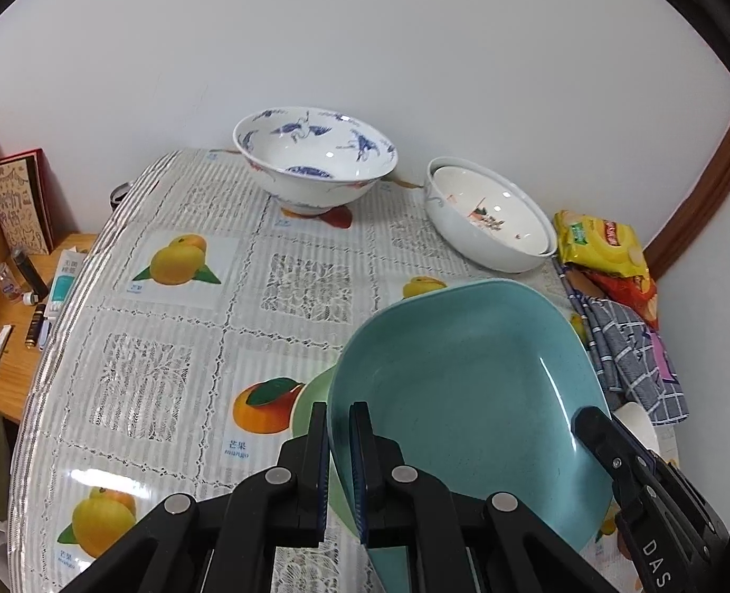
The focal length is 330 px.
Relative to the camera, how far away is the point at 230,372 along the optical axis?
0.225 metres

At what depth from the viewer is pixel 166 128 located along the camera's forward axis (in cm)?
36.3

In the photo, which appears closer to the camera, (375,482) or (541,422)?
(375,482)

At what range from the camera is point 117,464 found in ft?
0.506

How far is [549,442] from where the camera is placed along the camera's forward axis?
141 millimetres

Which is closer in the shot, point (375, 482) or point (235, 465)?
point (375, 482)

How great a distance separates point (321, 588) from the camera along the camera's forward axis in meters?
0.148

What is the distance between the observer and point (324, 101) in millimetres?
373

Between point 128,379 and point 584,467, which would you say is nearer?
point 584,467

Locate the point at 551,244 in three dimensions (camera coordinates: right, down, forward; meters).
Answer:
(0.245, -0.073, 0.374)

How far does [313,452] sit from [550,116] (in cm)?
52.3

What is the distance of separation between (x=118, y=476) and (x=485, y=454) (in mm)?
233

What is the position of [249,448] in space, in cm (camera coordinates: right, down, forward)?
(-7.9, 10.4, 19.6)

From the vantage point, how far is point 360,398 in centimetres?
12.4

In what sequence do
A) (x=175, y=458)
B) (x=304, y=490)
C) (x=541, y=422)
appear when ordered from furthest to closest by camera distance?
(x=175, y=458), (x=541, y=422), (x=304, y=490)

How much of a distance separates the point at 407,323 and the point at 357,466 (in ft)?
0.229

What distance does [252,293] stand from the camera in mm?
272

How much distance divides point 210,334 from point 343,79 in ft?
1.131

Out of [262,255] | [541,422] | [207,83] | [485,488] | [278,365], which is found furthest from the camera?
[207,83]

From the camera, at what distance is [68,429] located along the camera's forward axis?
15.1 cm

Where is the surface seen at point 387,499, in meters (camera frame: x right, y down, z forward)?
(0.007, 0.050, 0.070)

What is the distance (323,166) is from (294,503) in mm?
395

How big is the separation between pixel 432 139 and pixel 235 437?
1.432 ft
